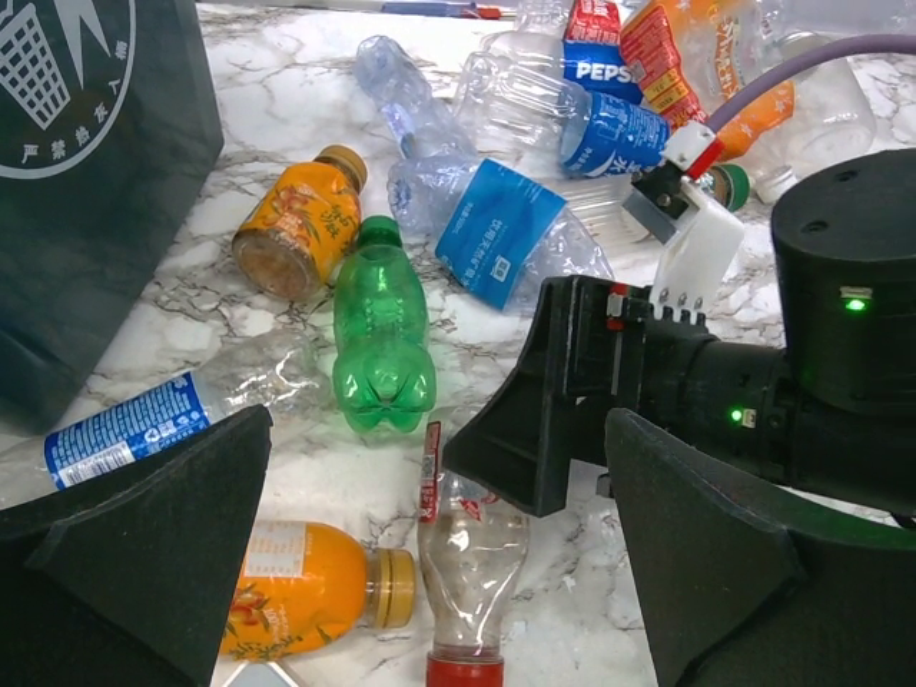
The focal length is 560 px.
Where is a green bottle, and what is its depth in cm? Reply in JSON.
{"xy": [382, 375], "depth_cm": 30.4}
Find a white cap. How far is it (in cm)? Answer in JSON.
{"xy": [767, 185], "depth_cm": 47.8}
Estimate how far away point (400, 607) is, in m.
0.286
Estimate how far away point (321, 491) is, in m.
0.340
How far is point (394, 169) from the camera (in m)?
0.383
